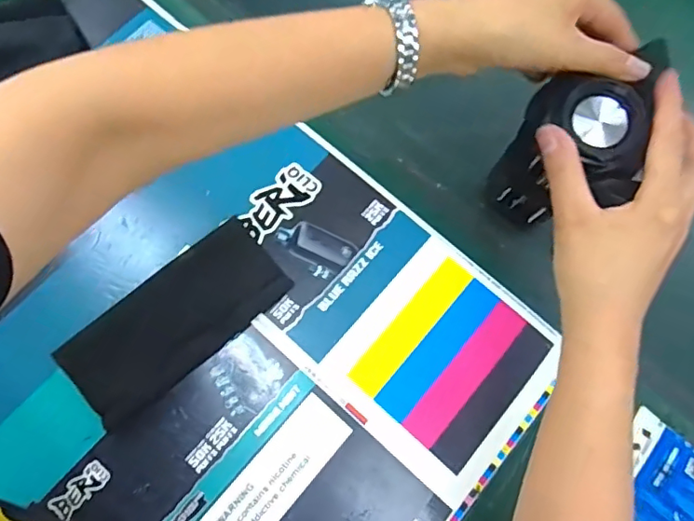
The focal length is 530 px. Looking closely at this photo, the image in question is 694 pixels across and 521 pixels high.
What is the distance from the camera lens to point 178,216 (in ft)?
1.43

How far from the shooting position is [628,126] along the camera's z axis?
0.33 metres

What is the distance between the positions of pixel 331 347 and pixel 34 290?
9.35 inches

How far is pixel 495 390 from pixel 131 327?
0.28 meters

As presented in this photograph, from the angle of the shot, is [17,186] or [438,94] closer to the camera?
[17,186]

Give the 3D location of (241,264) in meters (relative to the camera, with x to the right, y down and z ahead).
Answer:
(-0.085, 0.003, 0.429)

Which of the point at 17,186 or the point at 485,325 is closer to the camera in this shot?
the point at 17,186

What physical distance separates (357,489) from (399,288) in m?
0.15

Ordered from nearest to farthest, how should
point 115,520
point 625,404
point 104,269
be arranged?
1. point 625,404
2. point 115,520
3. point 104,269

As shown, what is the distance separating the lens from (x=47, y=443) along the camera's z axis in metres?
0.38

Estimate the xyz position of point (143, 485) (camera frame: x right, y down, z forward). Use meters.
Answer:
(-0.144, 0.159, 0.379)

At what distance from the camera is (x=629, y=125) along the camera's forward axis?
1.096 feet

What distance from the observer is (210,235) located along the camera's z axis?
1.415 feet

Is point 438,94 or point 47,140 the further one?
point 438,94

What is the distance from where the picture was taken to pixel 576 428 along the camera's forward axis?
30.9cm

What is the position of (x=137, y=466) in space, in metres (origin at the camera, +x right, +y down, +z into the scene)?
(-0.151, 0.148, 0.383)

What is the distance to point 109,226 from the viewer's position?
1.399 ft

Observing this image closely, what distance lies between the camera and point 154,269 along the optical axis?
42.2cm

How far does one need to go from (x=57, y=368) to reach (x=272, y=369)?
16.0 centimetres

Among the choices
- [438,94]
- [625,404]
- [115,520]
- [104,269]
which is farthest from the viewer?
[438,94]

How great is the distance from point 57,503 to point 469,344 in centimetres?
31.8

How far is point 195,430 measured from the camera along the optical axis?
0.39 m

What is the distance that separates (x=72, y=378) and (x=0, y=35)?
26.1 cm
